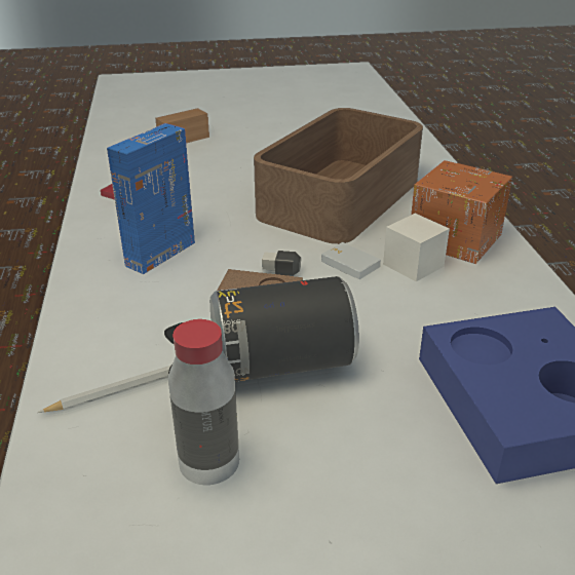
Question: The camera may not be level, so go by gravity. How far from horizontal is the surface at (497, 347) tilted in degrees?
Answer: 1

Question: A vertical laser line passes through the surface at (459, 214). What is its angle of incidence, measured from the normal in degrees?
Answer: 90

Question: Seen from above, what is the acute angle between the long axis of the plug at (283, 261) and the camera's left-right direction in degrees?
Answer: 9

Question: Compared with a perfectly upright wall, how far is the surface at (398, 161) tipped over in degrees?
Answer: 0

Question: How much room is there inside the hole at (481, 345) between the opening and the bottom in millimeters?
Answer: 7

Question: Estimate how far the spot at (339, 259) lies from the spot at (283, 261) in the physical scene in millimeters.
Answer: 59

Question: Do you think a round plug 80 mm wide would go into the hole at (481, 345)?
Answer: no

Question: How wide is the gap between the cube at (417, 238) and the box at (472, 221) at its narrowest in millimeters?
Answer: 10

